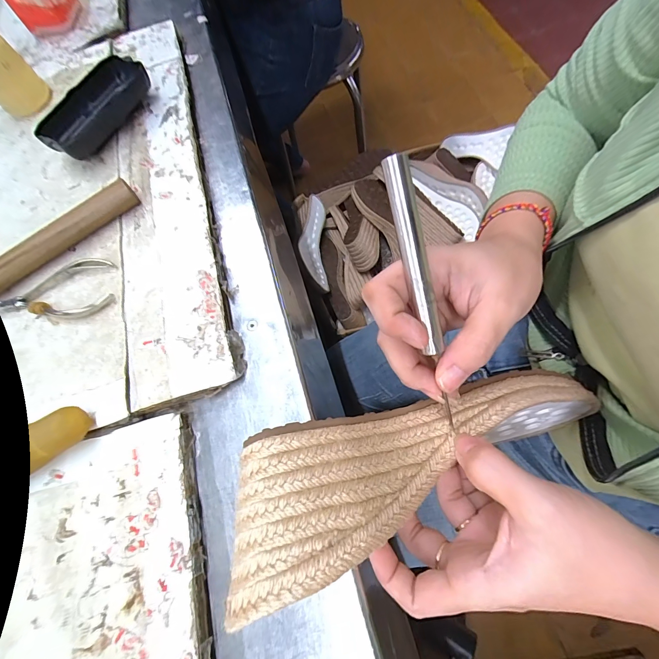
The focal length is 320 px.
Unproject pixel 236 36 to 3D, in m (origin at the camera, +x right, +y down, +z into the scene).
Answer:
(-0.175, -0.550, 0.606)

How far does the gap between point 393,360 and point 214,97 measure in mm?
341

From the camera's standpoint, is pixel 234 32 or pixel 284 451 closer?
pixel 284 451

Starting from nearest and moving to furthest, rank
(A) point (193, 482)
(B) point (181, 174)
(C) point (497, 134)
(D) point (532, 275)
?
(D) point (532, 275) → (A) point (193, 482) → (B) point (181, 174) → (C) point (497, 134)

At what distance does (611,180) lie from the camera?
17.4cm

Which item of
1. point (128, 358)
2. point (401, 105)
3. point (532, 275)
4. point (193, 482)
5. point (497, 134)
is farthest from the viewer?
point (401, 105)

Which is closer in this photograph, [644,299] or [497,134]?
[644,299]

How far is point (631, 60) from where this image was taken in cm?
20.3

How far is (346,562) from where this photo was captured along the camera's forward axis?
132mm

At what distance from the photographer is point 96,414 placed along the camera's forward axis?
22.0 centimetres

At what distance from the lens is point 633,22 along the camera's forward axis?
198 mm

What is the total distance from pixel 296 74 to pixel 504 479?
0.86 metres

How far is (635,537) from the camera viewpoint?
0.452 ft

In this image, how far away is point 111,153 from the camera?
30.2cm

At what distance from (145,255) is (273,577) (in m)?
0.24

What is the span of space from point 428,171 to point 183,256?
2.259 feet

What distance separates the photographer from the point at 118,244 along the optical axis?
26.4 cm

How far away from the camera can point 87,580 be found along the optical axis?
18.6 cm

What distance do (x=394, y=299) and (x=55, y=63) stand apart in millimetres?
487

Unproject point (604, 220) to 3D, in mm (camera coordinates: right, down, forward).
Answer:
(155, -61, 182)

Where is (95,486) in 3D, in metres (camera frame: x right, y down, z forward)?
(-0.149, 0.100, 0.205)

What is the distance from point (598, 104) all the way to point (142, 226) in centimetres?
36.4

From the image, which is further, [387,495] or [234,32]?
[234,32]
